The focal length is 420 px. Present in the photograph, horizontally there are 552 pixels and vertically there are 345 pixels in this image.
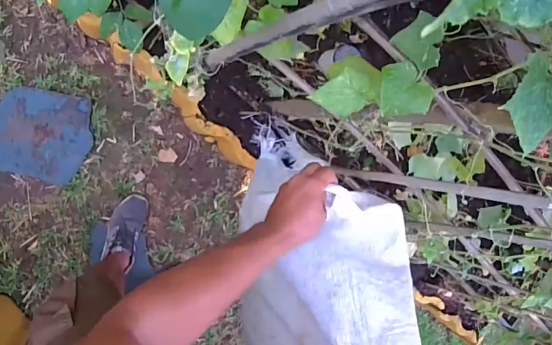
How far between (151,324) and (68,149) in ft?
3.237

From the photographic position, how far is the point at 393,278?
561mm

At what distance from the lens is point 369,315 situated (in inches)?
20.37

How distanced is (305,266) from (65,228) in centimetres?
93.7

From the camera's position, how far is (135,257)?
3.981 ft

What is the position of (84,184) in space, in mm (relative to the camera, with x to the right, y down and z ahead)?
(-592, 23, 1193)

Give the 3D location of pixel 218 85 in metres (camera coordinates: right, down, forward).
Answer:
(-0.150, -0.232, 1.078)

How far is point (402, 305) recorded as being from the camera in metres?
0.520

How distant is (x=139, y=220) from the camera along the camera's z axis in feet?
4.089

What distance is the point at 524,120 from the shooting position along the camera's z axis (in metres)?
0.275

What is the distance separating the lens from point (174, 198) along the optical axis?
1.321 metres

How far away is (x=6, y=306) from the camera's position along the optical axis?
1.092 m

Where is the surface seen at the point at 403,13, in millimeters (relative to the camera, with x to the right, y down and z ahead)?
(165, -212, 500)

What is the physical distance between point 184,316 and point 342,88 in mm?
365

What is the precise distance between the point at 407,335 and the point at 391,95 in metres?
0.312

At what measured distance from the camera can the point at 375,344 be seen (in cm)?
49.0
